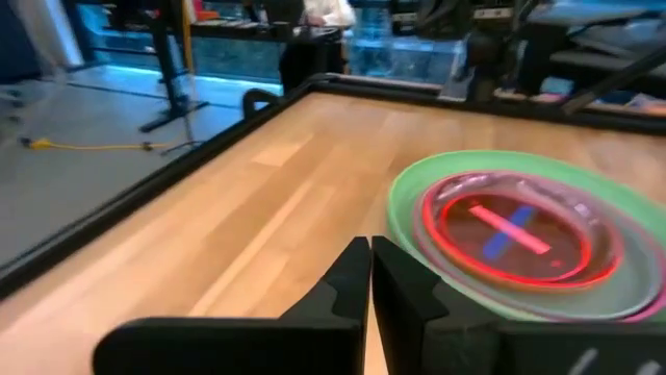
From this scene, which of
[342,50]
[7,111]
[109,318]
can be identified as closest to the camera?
[109,318]

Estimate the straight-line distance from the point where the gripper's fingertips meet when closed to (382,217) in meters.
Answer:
0.266

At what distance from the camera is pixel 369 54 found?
3.202m

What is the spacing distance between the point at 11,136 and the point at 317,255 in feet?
11.220

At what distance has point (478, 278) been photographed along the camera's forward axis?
24.7 cm

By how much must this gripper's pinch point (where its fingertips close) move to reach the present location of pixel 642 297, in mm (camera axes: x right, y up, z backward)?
(194, -52, -113)

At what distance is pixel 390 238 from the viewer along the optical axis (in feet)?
1.111

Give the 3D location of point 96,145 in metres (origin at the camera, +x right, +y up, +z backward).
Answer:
(-1.787, 0.337, -2.485)

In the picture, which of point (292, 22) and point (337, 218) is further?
point (292, 22)

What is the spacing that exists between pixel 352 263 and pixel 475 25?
18.37 inches

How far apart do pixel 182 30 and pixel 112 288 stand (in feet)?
7.785

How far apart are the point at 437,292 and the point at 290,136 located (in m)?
0.507

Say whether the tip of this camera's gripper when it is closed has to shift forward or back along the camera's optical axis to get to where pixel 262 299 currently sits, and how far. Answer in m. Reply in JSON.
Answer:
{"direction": "forward", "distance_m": 0.168}

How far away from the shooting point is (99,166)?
223.3cm

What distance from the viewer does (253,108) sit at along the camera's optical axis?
65.2 centimetres

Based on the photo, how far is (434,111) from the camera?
667 mm

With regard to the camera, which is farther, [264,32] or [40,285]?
[264,32]

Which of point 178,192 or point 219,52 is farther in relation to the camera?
point 219,52

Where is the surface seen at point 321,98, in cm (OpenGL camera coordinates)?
(-3.2, 19.8, -72.6)

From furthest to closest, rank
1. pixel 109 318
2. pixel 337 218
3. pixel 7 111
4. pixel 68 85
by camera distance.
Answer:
pixel 68 85 → pixel 7 111 → pixel 337 218 → pixel 109 318

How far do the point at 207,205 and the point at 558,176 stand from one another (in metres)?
0.395

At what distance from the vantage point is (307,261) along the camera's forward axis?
314mm

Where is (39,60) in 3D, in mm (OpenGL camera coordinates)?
(-3264, 1424, -3663)

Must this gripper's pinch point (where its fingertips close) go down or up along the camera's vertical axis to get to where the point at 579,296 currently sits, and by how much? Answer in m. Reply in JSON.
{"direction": "down", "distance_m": 0.055}

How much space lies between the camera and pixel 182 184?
1.392 feet

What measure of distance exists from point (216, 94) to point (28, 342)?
3472 millimetres

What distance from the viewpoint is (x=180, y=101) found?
2.944m
